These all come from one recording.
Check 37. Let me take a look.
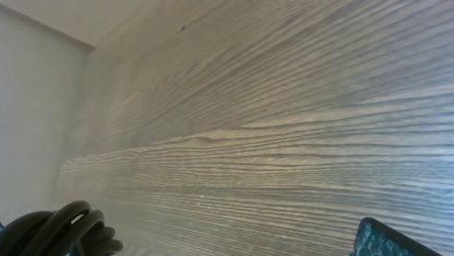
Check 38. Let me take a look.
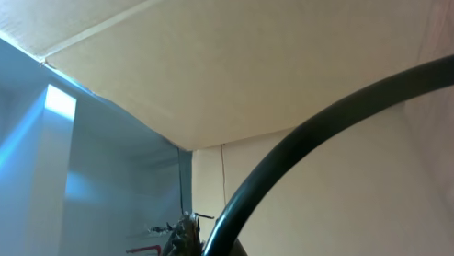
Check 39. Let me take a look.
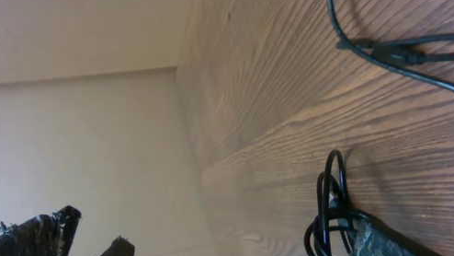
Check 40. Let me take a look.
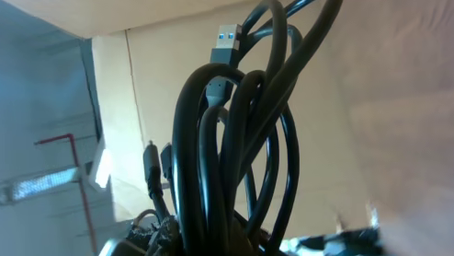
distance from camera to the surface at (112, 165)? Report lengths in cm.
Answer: 100.3
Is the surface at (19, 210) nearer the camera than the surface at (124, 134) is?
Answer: Nope.
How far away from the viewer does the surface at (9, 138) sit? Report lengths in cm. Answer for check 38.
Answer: 215.5
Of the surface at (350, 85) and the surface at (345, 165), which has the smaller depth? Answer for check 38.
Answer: surface at (350, 85)
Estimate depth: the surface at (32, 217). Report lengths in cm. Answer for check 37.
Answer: 8.4
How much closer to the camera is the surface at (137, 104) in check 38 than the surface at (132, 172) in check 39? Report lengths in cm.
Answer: 18.9
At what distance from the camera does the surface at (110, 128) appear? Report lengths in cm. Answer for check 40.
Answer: 100.6
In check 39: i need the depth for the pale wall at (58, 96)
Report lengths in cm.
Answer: 96.8
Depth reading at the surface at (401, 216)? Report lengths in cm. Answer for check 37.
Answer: 21.6
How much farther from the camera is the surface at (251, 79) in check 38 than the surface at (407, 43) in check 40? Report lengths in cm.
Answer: 21.5
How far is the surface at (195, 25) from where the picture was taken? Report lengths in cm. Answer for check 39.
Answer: 70.8
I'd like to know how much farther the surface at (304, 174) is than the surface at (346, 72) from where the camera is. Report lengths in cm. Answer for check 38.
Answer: 29.8
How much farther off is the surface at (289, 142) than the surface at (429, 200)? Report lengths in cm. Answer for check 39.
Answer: 17.3
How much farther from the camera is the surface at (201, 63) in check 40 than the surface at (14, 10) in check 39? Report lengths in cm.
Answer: 39.9
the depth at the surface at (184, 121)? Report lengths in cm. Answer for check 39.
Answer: 105.4
